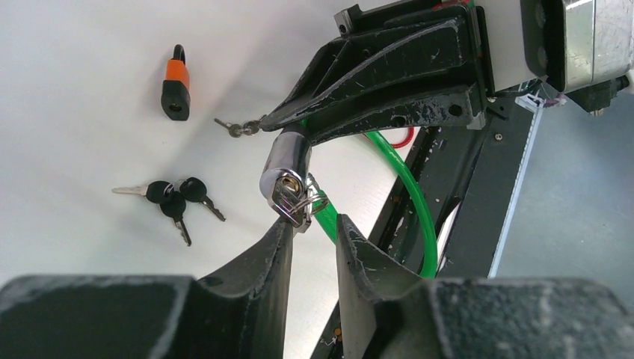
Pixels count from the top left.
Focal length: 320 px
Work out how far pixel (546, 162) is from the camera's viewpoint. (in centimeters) 43.2
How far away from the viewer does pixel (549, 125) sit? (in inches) 17.8
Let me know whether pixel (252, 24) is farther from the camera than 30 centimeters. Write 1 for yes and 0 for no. 1
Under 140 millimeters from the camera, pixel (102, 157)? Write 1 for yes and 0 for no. 0
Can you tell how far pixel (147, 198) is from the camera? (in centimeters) 29.5
